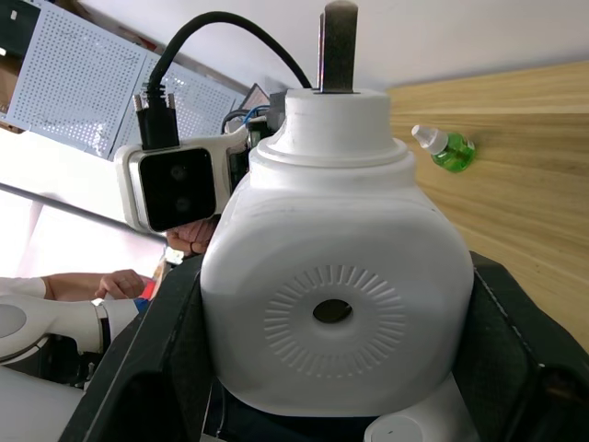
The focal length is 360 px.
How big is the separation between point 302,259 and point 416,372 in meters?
0.038

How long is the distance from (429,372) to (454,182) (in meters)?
0.415

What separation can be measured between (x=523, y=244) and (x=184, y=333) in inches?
14.26

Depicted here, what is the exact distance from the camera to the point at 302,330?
77 millimetres

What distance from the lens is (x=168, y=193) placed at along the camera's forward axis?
0.185m

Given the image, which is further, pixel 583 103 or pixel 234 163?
pixel 583 103

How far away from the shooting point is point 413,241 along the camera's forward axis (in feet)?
0.223

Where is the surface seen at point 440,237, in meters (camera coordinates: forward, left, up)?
(0.069, -0.028, -0.003)

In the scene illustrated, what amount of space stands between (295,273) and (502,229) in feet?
1.189

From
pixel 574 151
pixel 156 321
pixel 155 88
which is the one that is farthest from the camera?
pixel 574 151

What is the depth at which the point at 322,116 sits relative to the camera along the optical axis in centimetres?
7.0

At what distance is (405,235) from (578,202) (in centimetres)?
32.9

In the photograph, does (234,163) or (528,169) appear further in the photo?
(528,169)

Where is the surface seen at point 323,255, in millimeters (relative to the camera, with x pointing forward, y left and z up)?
(69, -6, -7)

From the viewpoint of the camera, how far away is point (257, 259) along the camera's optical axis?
6.9 centimetres

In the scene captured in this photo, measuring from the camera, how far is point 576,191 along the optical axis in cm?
31.2

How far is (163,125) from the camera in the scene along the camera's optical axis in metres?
0.189

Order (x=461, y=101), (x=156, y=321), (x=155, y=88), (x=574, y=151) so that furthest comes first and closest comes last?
(x=461, y=101), (x=574, y=151), (x=155, y=88), (x=156, y=321)

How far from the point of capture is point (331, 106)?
6.9 cm

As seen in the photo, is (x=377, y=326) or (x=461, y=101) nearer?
(x=377, y=326)

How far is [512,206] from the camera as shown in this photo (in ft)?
1.191

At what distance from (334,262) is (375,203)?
0.014 metres

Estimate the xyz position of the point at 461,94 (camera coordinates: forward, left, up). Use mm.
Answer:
(496, -234, 175)
